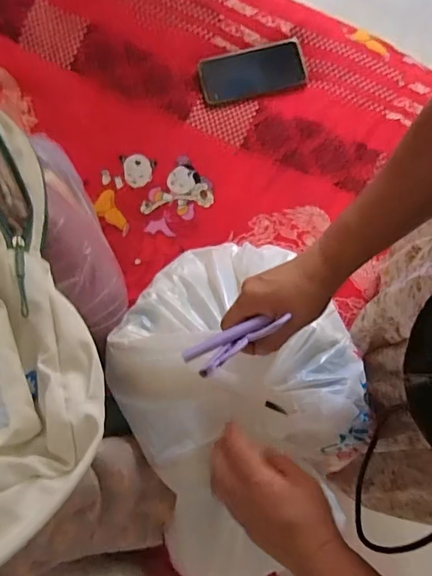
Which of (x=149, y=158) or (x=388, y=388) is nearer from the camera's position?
(x=388, y=388)

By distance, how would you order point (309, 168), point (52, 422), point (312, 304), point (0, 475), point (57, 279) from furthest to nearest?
point (309, 168) → point (57, 279) → point (312, 304) → point (52, 422) → point (0, 475)

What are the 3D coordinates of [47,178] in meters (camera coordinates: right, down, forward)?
(-0.182, -0.116, 0.526)

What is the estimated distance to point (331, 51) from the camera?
2.643 feet

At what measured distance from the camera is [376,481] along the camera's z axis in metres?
0.585

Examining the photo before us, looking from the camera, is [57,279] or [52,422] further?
[57,279]

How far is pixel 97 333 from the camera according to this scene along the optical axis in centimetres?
52.8

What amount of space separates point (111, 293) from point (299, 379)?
225 mm

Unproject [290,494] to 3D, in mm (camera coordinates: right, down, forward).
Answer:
(64, 178, 391)

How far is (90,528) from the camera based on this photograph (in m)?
0.460

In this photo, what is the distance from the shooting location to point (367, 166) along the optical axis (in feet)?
2.419

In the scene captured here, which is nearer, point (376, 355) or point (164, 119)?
point (376, 355)

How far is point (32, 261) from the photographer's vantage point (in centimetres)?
42.7

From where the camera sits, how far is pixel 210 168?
29.49 inches

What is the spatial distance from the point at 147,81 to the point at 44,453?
24.65 inches

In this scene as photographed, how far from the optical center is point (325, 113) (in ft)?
2.558

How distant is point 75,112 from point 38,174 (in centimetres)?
32.4

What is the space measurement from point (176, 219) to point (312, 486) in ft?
1.464

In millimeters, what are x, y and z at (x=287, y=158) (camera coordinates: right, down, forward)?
(106, -191, 752)

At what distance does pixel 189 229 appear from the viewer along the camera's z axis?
2.361 feet

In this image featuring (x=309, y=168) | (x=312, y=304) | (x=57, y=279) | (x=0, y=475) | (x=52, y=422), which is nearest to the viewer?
(x=0, y=475)

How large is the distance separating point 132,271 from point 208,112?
11.20 inches

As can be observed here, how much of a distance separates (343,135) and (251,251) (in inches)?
11.07
